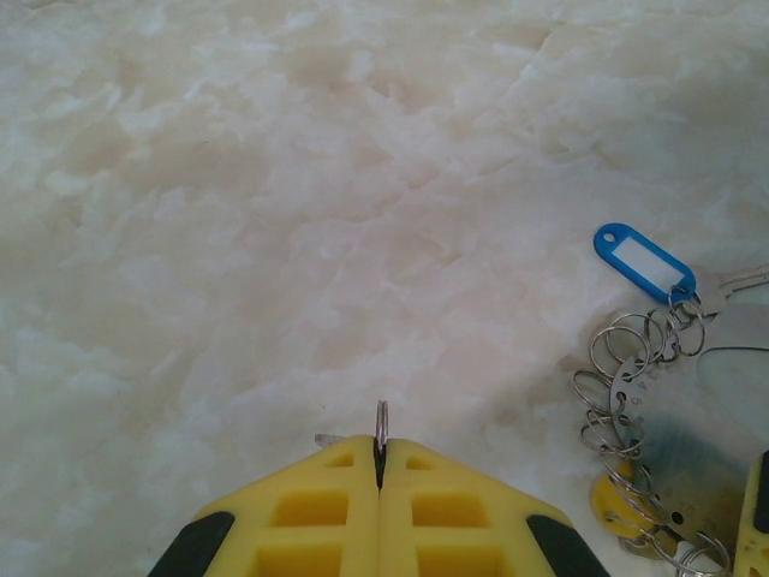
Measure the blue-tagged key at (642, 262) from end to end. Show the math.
True size: about 5.0 cm
Opposite edges: (597, 231), (691, 296)
Size in pixels = sqrt((691 - 597)^2 + (296 - 231)^2) = 114 px
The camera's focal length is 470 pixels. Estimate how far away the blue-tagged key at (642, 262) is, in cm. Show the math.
Distance = focal length * true size / size in pixels = 470 * 5.0 / 114 = 20.6 cm
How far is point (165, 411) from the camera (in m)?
0.199
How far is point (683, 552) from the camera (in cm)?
17.2
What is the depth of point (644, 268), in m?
0.217
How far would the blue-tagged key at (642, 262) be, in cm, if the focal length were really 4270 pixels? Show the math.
Distance = focal length * true size / size in pixels = 4270 * 5.0 / 114 = 187.3 cm
